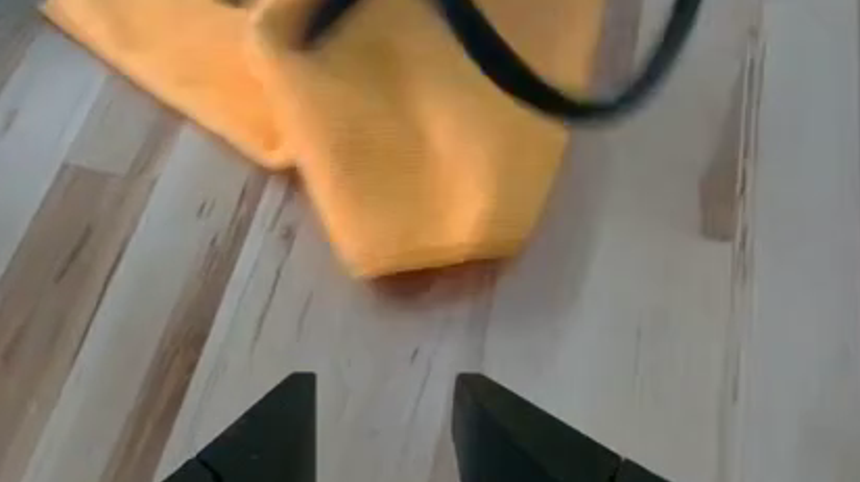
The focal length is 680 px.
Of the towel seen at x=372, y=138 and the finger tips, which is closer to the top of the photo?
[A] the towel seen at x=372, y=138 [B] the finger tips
A

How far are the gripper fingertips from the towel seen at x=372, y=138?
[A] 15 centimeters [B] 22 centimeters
A

